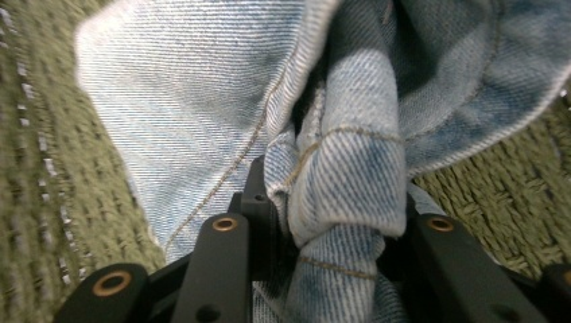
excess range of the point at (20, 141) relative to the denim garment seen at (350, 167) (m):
0.098
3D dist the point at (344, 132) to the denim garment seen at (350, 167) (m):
0.008
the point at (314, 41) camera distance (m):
0.072
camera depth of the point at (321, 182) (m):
0.063
